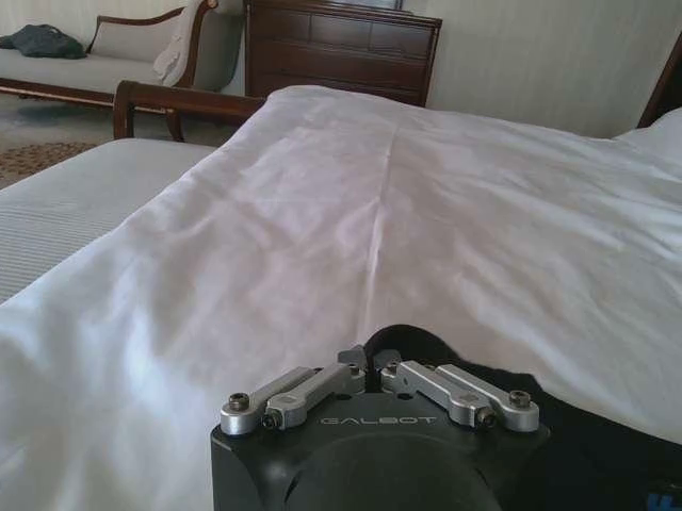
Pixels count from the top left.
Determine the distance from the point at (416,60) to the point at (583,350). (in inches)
98.7
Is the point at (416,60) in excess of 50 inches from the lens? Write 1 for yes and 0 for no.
1
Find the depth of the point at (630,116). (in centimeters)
292.5
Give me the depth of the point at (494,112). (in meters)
3.001
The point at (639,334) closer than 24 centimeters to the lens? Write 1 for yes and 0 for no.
0
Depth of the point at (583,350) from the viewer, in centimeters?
34.5
